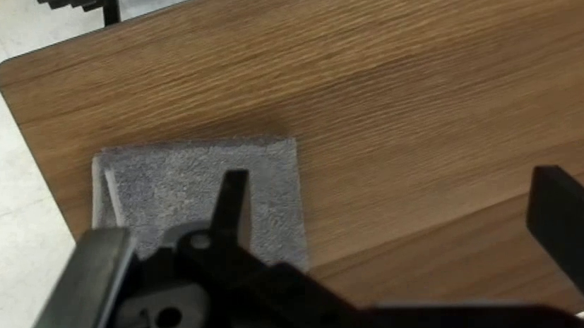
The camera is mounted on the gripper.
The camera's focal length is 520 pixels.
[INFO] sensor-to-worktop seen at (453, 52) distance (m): 0.472
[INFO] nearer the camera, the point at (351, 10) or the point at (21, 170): point at (351, 10)
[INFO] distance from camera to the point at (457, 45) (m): 0.470
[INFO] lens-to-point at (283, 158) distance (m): 0.449
